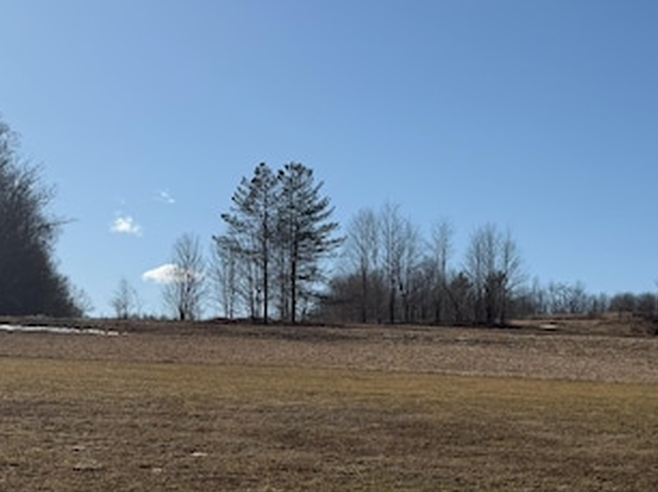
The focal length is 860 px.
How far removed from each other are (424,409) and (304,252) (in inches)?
1782

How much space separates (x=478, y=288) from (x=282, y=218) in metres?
21.0

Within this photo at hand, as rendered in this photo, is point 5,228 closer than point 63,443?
No

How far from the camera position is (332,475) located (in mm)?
8558

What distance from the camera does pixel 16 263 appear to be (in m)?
62.3

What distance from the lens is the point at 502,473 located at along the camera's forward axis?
8.94m

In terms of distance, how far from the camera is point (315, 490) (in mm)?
7777

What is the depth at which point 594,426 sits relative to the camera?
498 inches

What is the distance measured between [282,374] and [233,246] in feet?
129

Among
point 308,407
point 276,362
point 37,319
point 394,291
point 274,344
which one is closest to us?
point 308,407

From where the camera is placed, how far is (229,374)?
68.0ft

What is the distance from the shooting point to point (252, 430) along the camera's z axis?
11.3 metres

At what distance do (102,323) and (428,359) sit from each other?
62.0 ft

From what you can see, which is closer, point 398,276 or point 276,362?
point 276,362

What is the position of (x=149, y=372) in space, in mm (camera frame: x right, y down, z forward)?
(-4299, 3046, 20342)

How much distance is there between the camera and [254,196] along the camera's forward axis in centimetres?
5988

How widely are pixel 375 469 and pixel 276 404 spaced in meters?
5.31

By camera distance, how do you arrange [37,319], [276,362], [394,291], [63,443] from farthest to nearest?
[394,291] → [37,319] → [276,362] → [63,443]

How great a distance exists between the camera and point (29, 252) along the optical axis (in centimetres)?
6421

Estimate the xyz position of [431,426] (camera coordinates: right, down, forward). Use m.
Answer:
(1.47, 2.62, 12.29)

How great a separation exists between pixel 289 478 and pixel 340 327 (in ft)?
124

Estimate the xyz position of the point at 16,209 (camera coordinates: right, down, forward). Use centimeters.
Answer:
(-2378, -269, 6555)

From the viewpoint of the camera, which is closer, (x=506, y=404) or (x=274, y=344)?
(x=506, y=404)
